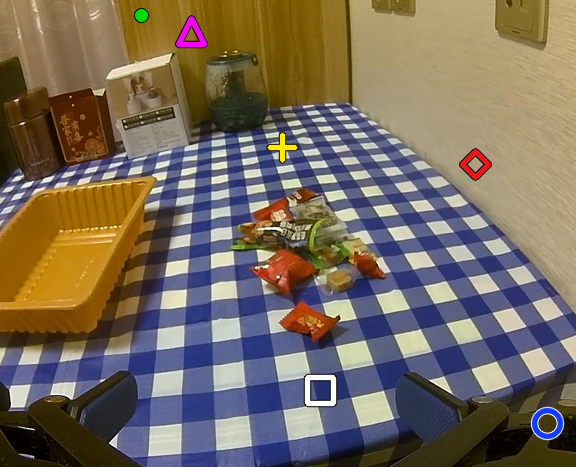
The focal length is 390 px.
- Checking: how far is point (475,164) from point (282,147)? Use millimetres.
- Around 359 mm
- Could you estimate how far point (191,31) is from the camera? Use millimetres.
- Around 786 mm
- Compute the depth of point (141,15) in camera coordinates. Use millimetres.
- Around 736 mm
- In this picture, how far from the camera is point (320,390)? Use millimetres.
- Around 302 mm
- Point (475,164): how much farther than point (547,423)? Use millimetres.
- Around 450 mm
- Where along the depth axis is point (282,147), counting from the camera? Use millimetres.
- Around 738 mm
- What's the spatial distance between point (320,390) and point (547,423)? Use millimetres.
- Around 255 mm
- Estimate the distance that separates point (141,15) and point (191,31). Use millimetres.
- Around 121 mm
